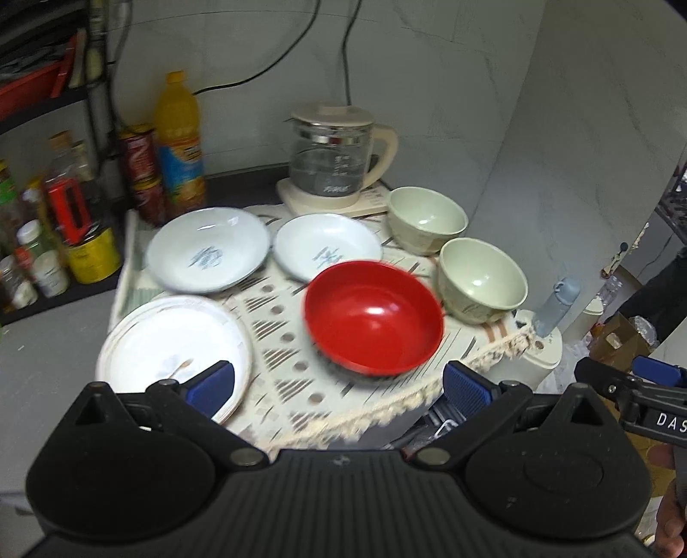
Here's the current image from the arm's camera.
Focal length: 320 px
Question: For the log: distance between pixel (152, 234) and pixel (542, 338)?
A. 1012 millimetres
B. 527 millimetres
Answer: A.

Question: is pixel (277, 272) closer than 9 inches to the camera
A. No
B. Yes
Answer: A.

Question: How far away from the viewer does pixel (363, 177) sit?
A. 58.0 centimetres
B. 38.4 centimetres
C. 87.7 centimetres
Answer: A.

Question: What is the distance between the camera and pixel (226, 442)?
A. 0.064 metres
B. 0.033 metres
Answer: A.

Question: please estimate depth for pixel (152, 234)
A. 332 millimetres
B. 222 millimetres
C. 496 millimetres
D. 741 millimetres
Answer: C.

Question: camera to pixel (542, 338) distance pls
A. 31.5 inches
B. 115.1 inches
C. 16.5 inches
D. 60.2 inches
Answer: A.

